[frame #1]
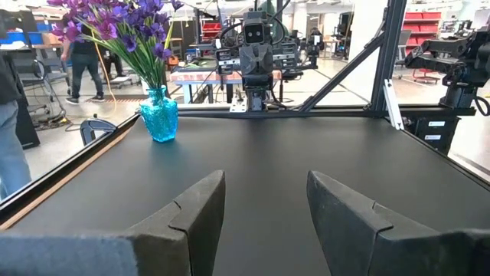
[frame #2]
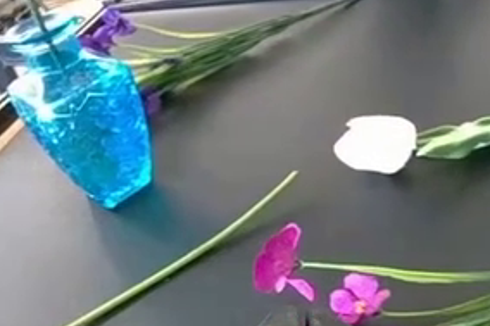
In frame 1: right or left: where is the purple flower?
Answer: left
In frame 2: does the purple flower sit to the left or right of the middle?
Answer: right
